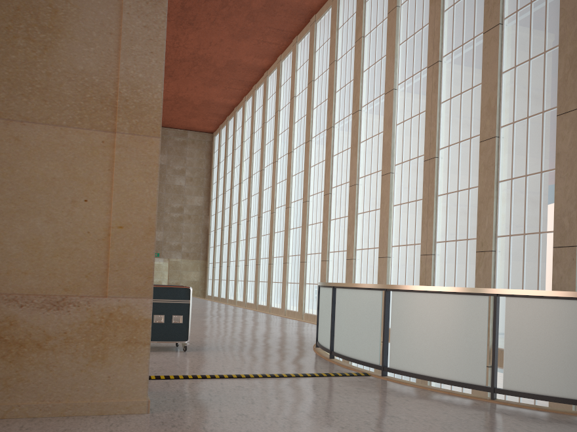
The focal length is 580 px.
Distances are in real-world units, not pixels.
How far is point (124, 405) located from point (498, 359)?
41.8 ft

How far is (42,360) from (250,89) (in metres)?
43.2

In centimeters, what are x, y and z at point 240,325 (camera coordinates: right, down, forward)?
(-182, 421, 2204)

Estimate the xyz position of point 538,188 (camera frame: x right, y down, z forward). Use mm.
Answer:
(6933, -771, 15998)

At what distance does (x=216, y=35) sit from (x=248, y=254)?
16.3 m

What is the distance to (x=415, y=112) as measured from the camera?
2287 cm

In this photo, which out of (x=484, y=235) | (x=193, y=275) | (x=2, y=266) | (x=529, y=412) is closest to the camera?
(x=2, y=266)

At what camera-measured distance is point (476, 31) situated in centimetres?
1953

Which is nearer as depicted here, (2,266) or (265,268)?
(2,266)

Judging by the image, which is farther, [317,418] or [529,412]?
[529,412]

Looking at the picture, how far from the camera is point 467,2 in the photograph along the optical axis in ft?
66.3

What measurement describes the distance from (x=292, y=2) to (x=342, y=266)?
15.4 metres

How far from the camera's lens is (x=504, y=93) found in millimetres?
17827

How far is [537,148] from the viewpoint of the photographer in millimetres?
16207

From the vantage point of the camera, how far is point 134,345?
23.8 feet

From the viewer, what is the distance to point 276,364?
11.9 meters

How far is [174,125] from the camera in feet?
199

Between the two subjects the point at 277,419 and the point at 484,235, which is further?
the point at 484,235

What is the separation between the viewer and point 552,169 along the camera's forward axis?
1552 cm

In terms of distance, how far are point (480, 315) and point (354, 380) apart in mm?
2605

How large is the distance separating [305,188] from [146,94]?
2635 cm

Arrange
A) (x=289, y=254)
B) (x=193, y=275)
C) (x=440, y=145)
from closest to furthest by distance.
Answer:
(x=440, y=145)
(x=289, y=254)
(x=193, y=275)

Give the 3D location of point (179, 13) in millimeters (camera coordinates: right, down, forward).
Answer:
(-6377, -11903, 35553)
